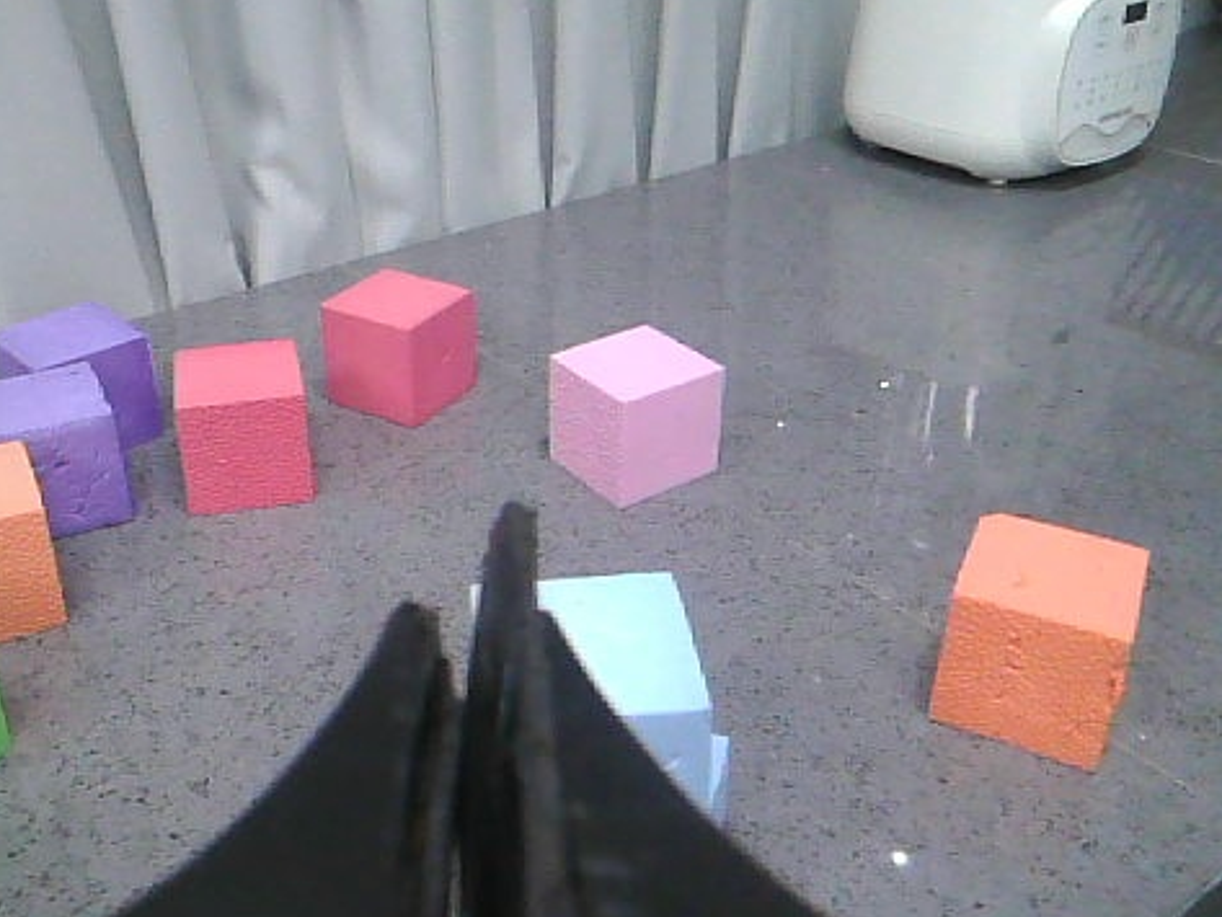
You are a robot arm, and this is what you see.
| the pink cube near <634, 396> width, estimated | 0.082 meters |
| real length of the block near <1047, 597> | 0.081 meters |
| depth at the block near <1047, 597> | 0.448 meters |
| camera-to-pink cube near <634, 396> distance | 0.585 meters |
